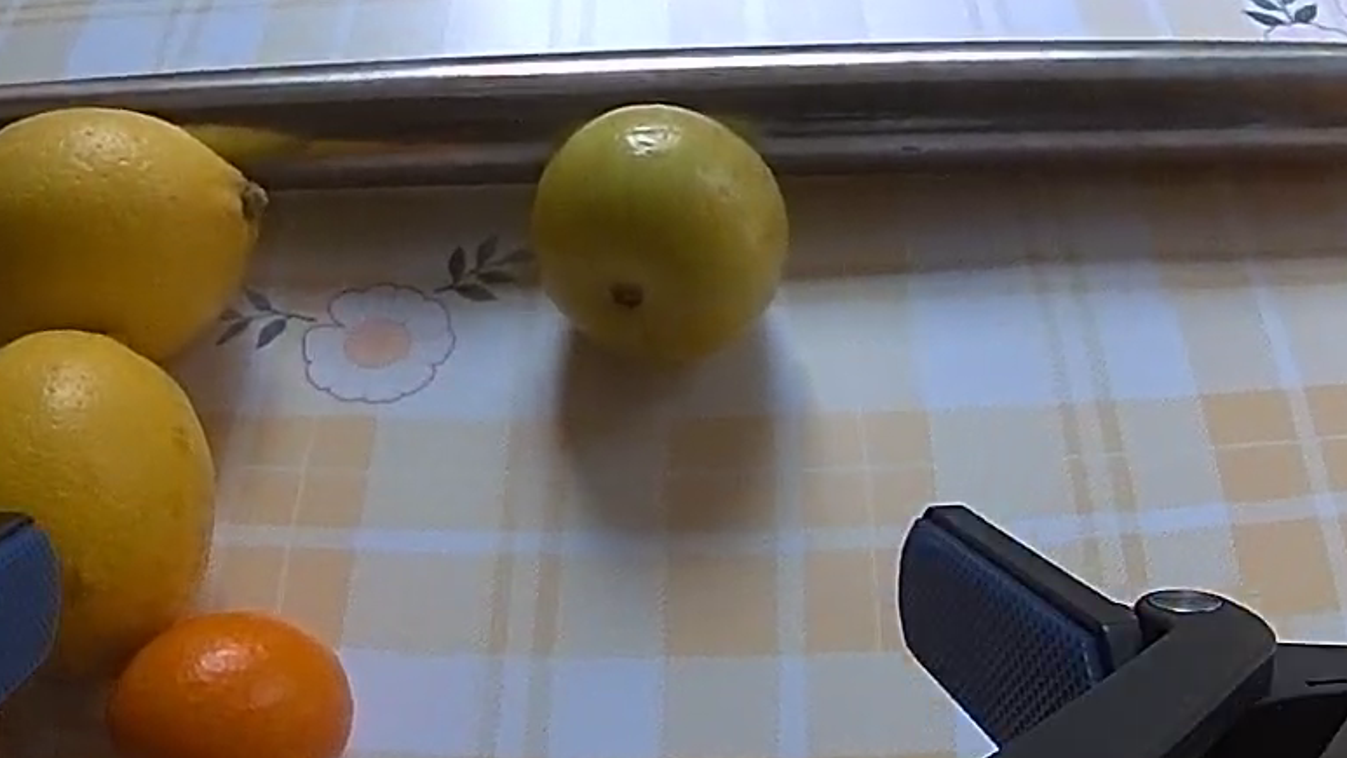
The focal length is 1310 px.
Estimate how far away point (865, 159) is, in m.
0.26
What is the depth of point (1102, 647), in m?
0.09
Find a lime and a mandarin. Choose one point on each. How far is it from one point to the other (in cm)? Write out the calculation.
Lime: pixel (659, 230), depth ≈ 22.6 cm
Mandarin: pixel (232, 722), depth ≈ 18.3 cm
Difference across the image ≈ 10.0 cm
Depth difference = 22.6 - 18.3 = 4.3 cm
Straight-line distance = sqrt(difference across the image^2 + depth difference^2) = sqrt(10.0^2 + 4.3^2) = 10.9 cm
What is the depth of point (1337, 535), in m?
0.20
